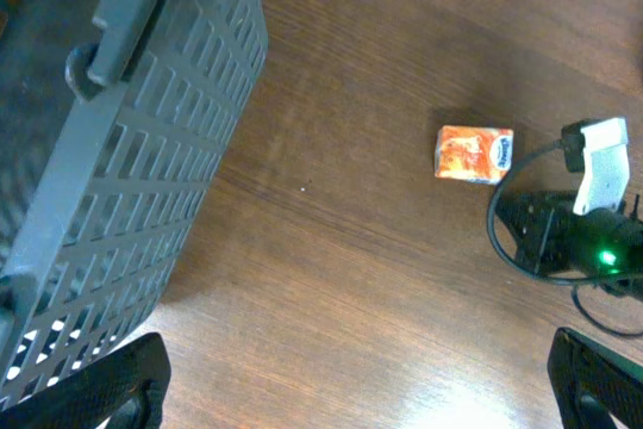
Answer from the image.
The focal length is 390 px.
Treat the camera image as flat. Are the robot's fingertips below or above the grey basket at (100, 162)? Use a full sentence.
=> The robot's fingertips appear below the grey basket at (100, 162) in the camera image.
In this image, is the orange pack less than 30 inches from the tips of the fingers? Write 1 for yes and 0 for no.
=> 1
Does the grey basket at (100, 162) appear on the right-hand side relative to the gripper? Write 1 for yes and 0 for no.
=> 0
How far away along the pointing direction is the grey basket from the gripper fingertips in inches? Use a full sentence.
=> Measured along the approach axis, the fingertips are short of the grey basket by 4.1 inches.
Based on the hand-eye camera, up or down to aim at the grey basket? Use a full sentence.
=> To aim directly at the grey basket, the end effector must shift, in its own camera frame, up.
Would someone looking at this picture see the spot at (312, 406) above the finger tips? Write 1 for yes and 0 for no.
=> 0.
